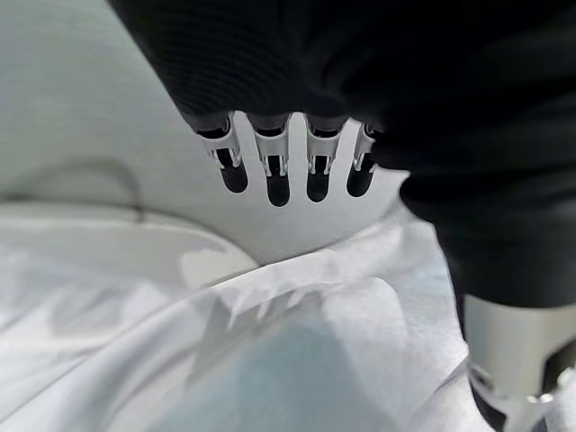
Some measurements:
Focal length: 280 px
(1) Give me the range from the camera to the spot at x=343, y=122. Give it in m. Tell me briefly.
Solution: From the lens, the spot at x=343, y=122 is about 0.122m away.
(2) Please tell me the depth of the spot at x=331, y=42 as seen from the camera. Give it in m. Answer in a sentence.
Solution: The distance from the camera to the spot at x=331, y=42 comes out to 0.053m.
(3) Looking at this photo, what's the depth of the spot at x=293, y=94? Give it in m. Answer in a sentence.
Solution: The z-distance from the camera to the spot at x=293, y=94 is 0.077m.
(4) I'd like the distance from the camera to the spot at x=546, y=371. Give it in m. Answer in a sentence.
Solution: The distance from the camera to the spot at x=546, y=371 comes out to 0.065m.
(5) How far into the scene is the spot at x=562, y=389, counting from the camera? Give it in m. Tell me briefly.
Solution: The camera depth at the spot at x=562, y=389 is 0.066m.
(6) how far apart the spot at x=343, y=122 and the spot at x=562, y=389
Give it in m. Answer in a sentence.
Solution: The estimated distance from the spot at x=562, y=389 to the spot at x=343, y=122 is 0.110m.
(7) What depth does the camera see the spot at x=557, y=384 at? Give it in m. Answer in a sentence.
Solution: Looking through the camera, the spot at x=557, y=384 is about 0.066m away.
